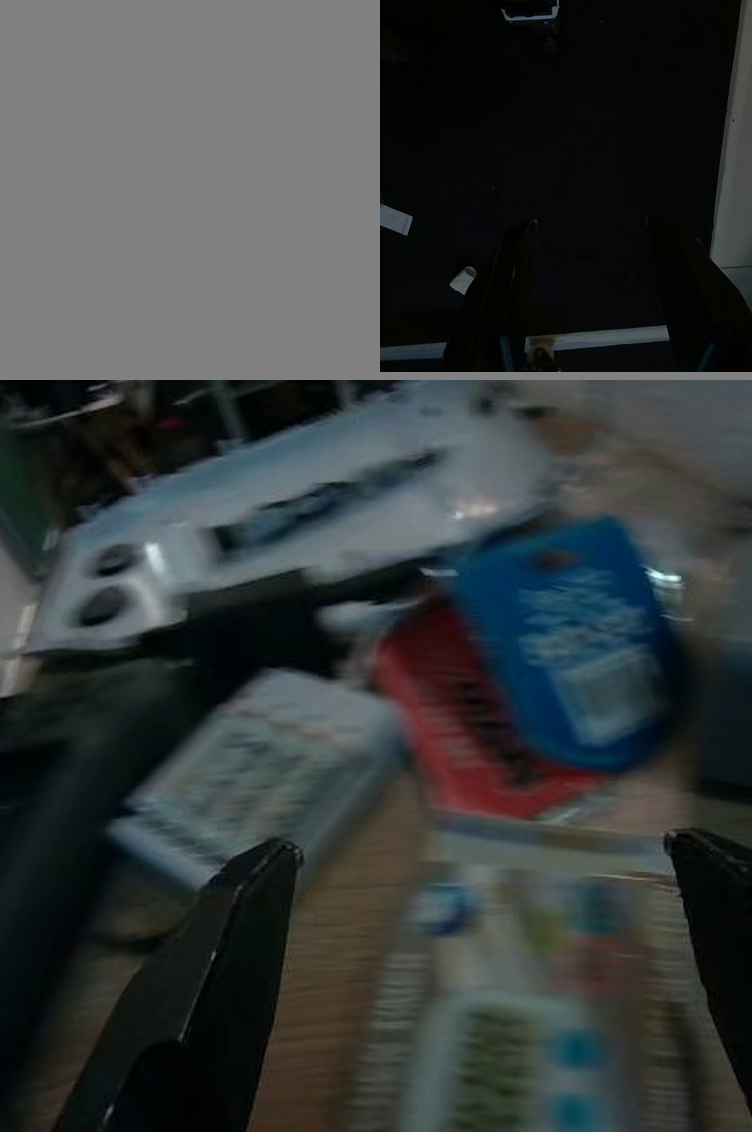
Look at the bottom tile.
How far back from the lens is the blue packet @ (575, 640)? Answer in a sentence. It's roughly 192 mm from the lens.
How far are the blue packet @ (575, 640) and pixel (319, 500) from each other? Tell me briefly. Roughly 221 mm in a straight line.
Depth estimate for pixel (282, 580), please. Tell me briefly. 242 mm from the camera.
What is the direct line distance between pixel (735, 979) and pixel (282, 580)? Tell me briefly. Approximately 205 mm.
